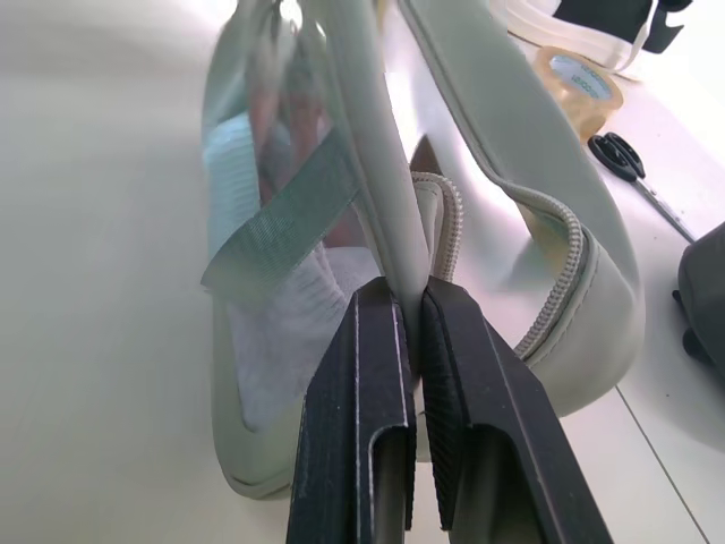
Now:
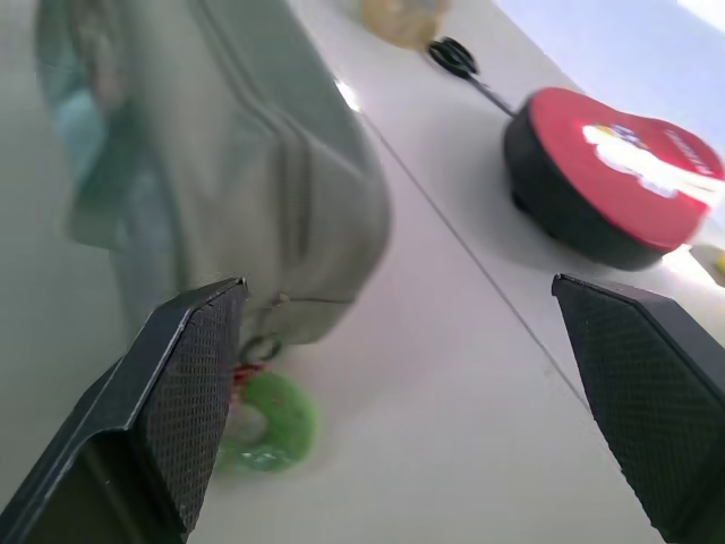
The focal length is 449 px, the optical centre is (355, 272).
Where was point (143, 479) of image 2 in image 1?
on the gripper
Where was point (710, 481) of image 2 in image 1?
on the gripper
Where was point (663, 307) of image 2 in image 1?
on the gripper
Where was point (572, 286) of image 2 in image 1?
on the gripper
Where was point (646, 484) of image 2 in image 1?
on the gripper
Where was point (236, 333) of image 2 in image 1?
on the gripper
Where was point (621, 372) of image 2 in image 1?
on the gripper
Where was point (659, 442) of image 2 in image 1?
on the gripper
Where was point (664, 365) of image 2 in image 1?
on the gripper
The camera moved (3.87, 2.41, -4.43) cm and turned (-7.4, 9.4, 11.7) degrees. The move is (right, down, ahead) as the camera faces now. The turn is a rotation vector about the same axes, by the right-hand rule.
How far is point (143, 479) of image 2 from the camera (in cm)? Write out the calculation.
Match in image 1: it moves with the camera, so can't triangulate
Depth by eye ≈ 6.0 cm
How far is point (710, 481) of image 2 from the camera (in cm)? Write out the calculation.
Match in image 1: it moves with the camera, so can't triangulate
Depth by eye ≈ 5.9 cm
